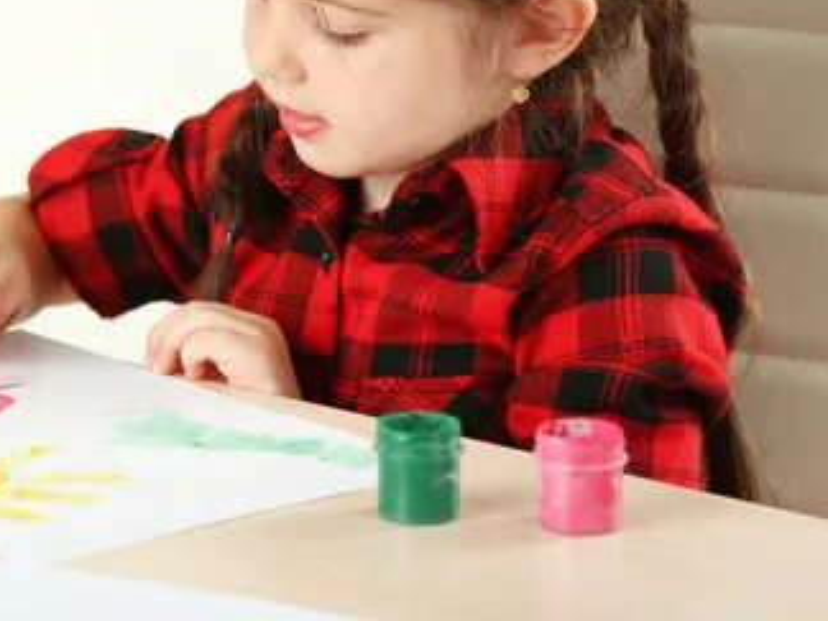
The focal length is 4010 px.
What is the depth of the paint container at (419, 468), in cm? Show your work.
Edges: (419, 411), (419, 526)
Actual size ~ 4.0 cm
Apparent size = 526 - 411 = 115 px
Depth = focal length * actual size / apparent size = 4010 * 4.0 / 115 = 139.5 cm
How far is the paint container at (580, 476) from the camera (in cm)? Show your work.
Edges: (580, 417), (580, 536)
Actual size ~ 4.1 cm
Apparent size = 536 - 417 = 119 px
Depth = focal length * actual size / apparent size = 4010 * 4.1 / 119 = 138.2 cm
